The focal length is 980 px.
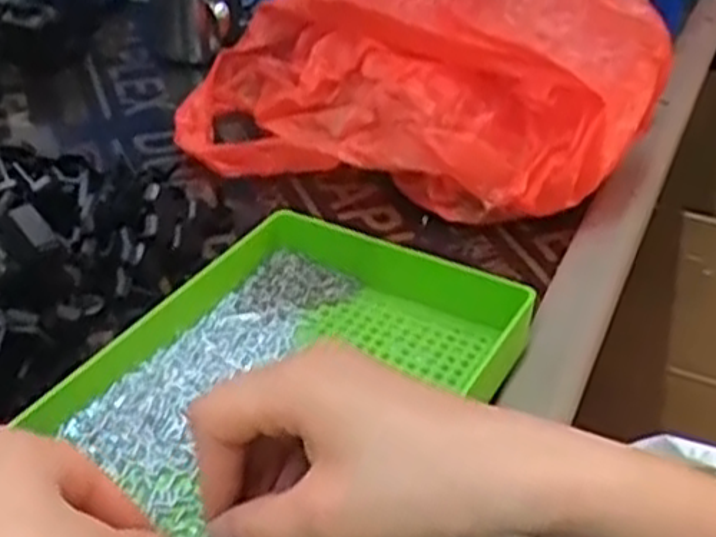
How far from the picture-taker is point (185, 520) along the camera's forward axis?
0.38m

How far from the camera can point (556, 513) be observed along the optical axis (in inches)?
12.16

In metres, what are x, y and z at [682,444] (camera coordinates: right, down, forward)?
(0.203, 0.110, 0.610)

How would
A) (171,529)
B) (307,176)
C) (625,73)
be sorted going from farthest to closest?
(307,176) > (625,73) > (171,529)

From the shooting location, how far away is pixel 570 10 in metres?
0.55

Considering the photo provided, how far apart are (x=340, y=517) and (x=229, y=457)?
0.05 m

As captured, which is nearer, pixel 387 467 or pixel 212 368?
pixel 387 467

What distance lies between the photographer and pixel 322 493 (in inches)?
12.25

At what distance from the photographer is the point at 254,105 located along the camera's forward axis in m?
0.68

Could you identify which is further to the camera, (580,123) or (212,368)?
(580,123)

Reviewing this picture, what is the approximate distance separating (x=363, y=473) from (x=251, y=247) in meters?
0.22

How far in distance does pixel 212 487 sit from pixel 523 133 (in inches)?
11.64

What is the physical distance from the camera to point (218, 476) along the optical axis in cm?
34.5

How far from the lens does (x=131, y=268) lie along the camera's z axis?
1.663ft

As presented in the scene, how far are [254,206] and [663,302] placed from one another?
424 millimetres

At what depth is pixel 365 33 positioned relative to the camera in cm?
62.9

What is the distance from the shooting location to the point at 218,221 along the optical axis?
57.0 centimetres

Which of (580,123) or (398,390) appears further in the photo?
(580,123)

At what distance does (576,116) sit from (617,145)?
1.08 inches

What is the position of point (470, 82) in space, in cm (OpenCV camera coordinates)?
(6.8, -11.2, 58.6)

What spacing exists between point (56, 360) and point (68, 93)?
1.016ft

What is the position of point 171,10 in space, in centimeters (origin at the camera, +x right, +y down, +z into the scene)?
(-14.2, -19.5, 74.6)

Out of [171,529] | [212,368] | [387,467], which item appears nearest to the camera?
[387,467]
